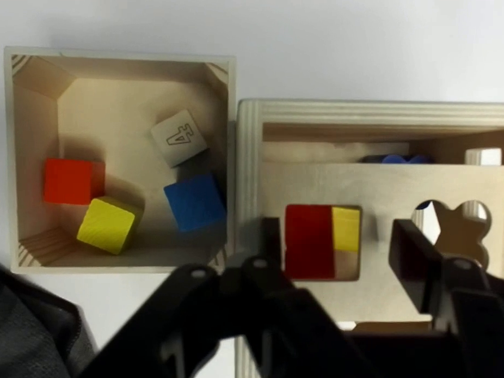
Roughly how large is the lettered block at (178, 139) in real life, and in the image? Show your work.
True size: about 3.1 cm
Opposite edges: (167, 119), (189, 158)
Size in the image = sqrt((189 - 167)^2 + (158 - 119)^2) = 45 px
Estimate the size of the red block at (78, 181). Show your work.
True size: about 3.8 cm
Opposite edges: (45, 180), (104, 183)
Size in the image = sqrt((104 - 45)^2 + (183 - 180)^2) = 59 px
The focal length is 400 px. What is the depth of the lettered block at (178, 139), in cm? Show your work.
Distance from the camera = focal length * true size / size in the image = 400 * 3.1 / 45 = 27.6 cm
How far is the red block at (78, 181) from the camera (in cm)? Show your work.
Distance from the camera = focal length * true size / size in the image = 400 * 3.8 / 59 = 25.8 cm
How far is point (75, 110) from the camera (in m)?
0.29
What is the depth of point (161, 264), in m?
0.25
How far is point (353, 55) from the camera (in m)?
0.31
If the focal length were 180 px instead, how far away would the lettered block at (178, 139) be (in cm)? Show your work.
Distance from the camera = focal length * true size / size in the image = 180 * 3.1 / 45 = 12.4 cm
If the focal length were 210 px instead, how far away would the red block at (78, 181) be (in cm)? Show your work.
Distance from the camera = focal length * true size / size in the image = 210 * 3.8 / 59 = 13.5 cm
